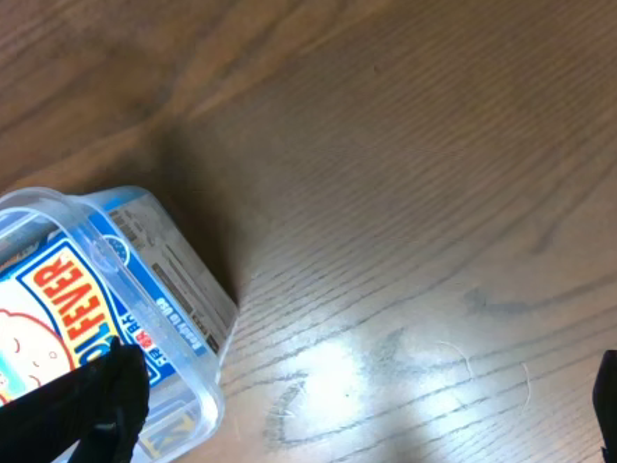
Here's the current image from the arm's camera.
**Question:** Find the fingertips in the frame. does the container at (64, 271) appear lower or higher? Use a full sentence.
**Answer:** The container at (64, 271) is higher in the frame.

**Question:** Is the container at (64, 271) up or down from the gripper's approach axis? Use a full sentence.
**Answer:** In gripper coordinates, pointing straight at the container at (64, 271) requires the gripper to move down.

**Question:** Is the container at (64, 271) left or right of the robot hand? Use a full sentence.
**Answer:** In the photo, the container is found to the left of the gripper.

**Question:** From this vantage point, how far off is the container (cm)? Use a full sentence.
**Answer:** The distance from the camera to the container comes out to 23 cm.

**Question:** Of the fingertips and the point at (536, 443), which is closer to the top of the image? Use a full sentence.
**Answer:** The fingertips are closer to the top edge than the point at (536, 443).

